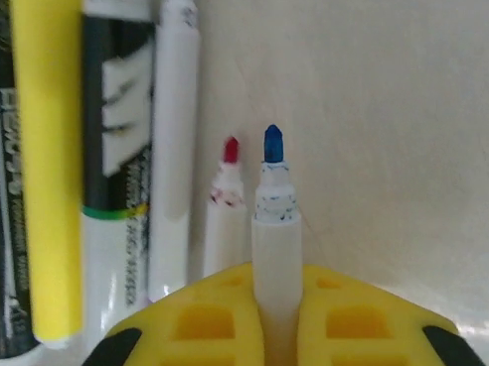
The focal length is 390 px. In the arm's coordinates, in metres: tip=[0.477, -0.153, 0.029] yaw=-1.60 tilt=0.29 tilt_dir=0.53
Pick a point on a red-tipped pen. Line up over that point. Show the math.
Red-tipped pen: pixel (227, 211)
Where the gripper would land: (280, 285)
Gap right in the image ≈ -0.014 m
Gap up in the image ≈ 0.018 m
Image right, in the arm's axes = (cos(yaw), sin(yaw)) = (cos(-1.60), sin(-1.60)) = (-0.029, -1.000)
Image up, in the arm's axes = (-sin(yaw), cos(yaw)) = (1.000, -0.029)
Move = gap right * image right + gap up * image up = -0.014 * (-0.029, -1.000) + 0.018 * (1.000, -0.029) = (0.018, 0.013) m
Target = tip + move = (0.477, -0.153) + (0.018, 0.013) = (0.495, -0.140) m
Distance to move = sqrt(0.018^2 + 0.013^2) = 0.022 m
Lined up to begin with (within 0.02 m)? 0.022 >= 0.02, so no
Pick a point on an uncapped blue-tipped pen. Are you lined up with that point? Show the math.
Uncapped blue-tipped pen: pixel (273, 196)
Where the gripper would land: (280, 285)
Gap right in the image ≈ 0.001 m
Gap up in the image ≈ 0.029 m
Image right, in the arm's axes = (cos(yaw), sin(yaw)) = (cos(-1.60), sin(-1.60)) = (-0.029, -1.000)
Image up, in the arm's axes = (-sin(yaw), cos(yaw)) = (1.000, -0.029)
Move = gap right * image right + gap up * image up = 0.001 * (-0.029, -1.000) + 0.029 * (1.000, -0.029) = (0.029, -0.002) m
Target = tip + move = (0.477, -0.153) + (0.029, -0.002) = (0.506, -0.155) m
Distance to move = sqrt(0.029^2 + (-0.002)^2) = 0.029 m
Lined up (within 0.02 m)? 0.029 >= 0.02, so no
